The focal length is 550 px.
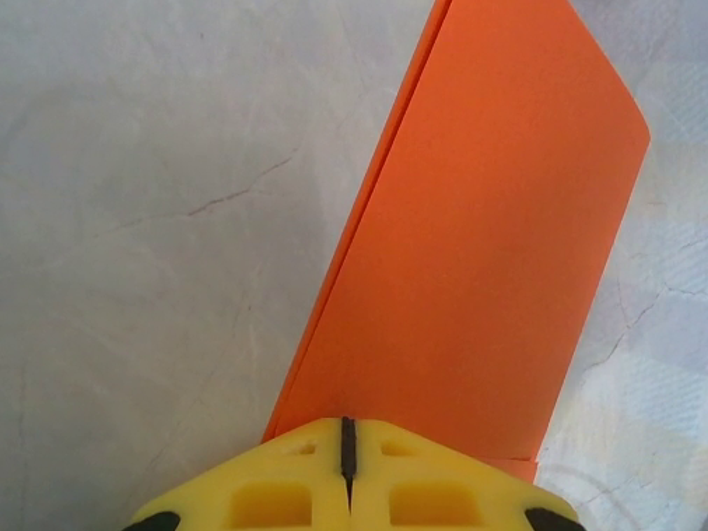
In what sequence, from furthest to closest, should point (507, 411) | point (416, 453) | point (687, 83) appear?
1. point (687, 83)
2. point (507, 411)
3. point (416, 453)

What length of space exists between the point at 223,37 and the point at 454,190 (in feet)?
0.170

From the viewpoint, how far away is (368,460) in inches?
3.00

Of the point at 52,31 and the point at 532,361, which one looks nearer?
the point at 52,31

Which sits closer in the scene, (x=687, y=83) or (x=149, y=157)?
(x=149, y=157)

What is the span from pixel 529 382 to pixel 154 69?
0.376 feet

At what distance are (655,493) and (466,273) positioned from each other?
0.767 feet

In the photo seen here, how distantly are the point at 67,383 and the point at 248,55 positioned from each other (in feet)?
0.147

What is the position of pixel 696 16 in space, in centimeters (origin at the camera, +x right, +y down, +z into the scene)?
(11.1, -8.1, 17.6)

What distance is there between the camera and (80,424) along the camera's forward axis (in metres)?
0.064

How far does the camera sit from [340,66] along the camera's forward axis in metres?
0.079

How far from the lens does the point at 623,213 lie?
0.155m

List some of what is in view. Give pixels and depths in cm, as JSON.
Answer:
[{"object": "paper", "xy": [493, 229], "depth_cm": 11.2}]

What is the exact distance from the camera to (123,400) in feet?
0.219

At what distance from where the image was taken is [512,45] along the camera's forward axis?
0.105 metres

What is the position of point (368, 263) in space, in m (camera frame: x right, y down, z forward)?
(0.002, 0.000, 0.091)

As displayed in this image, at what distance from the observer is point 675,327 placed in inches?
9.21

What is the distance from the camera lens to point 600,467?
203mm
